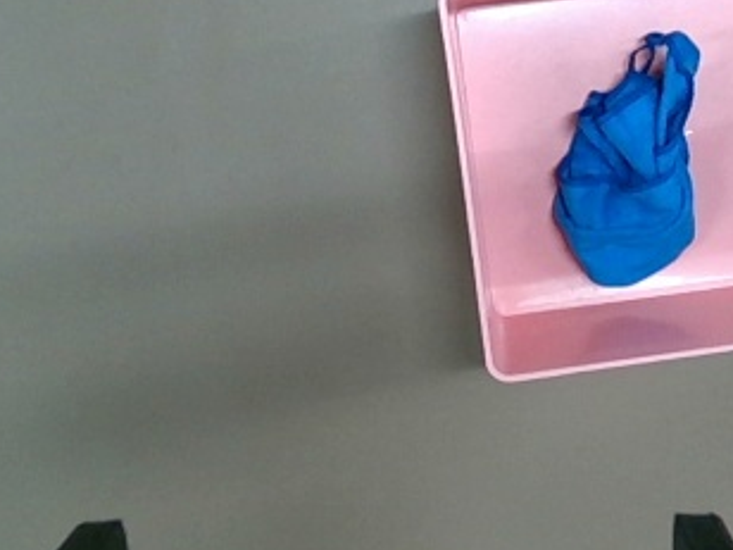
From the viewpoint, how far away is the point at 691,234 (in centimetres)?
60.3

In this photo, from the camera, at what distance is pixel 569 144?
61.3 centimetres

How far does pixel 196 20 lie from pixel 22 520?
0.385 metres

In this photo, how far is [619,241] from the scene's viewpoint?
0.605 meters

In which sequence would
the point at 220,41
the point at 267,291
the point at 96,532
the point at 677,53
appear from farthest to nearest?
the point at 267,291
the point at 220,41
the point at 677,53
the point at 96,532

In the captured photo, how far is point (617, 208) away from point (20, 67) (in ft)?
1.342

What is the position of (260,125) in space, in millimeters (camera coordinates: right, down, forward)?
(-71, -102, 627)

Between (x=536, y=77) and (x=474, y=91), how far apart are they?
0.043m

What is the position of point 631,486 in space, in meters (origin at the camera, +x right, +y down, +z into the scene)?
(0.194, 0.155, 0.670)

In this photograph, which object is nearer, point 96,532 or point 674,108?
point 96,532

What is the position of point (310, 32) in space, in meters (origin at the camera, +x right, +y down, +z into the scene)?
(-0.037, -0.162, 0.609)

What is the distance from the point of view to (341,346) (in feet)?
2.170

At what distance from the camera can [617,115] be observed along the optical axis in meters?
0.566

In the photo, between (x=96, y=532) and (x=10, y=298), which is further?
(x=10, y=298)

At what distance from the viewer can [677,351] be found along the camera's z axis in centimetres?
55.1

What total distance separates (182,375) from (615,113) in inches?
13.83

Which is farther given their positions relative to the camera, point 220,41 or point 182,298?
point 182,298

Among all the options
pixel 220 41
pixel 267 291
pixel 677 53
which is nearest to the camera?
pixel 677 53

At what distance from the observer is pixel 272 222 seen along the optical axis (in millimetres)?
643

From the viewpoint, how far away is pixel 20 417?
0.693 meters

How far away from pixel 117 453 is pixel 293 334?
15.7 centimetres

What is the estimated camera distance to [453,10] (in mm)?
578

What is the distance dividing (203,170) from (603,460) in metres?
0.351
